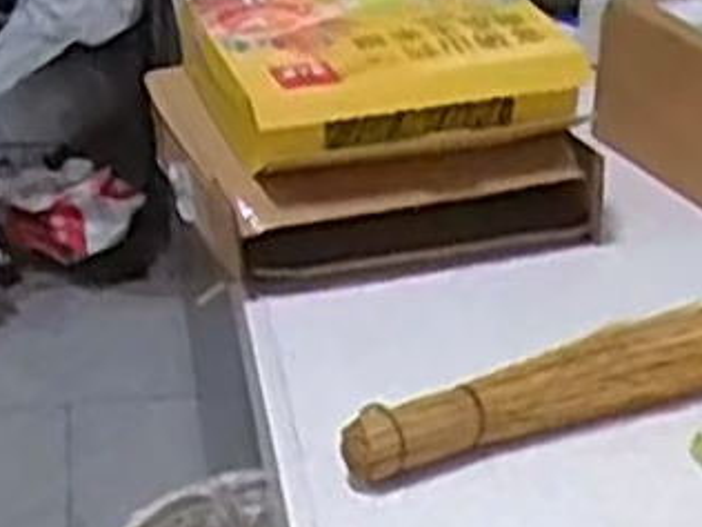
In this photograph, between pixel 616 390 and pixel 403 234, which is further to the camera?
pixel 403 234

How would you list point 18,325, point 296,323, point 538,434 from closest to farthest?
point 538,434 → point 296,323 → point 18,325

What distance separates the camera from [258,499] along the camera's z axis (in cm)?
83.8

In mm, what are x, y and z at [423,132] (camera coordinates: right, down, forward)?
(49, -89, 973)

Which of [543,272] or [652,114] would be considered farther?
[652,114]

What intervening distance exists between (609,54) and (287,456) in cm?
53.3

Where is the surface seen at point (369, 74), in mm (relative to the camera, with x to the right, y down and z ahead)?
(13, -126, 961)

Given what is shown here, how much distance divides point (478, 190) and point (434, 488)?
28.3 centimetres

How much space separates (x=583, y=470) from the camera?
789 millimetres

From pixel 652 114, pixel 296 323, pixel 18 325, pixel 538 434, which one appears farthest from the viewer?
pixel 18 325

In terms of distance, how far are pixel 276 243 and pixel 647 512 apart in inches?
12.30

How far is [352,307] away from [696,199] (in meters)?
0.290

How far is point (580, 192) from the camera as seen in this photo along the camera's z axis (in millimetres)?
1016

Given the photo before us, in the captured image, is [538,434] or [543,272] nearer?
[538,434]

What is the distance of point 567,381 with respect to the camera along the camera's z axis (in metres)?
0.820

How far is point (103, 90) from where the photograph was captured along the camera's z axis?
90.41 inches

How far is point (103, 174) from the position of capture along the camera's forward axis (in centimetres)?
239.2

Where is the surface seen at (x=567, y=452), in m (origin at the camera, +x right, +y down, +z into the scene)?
(0.120, 0.105, 0.801)

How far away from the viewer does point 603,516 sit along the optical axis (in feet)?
2.477

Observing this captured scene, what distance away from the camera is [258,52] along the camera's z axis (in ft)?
3.272

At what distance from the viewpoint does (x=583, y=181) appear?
1.018m

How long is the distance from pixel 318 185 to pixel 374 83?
7.9cm

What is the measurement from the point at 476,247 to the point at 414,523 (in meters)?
0.297
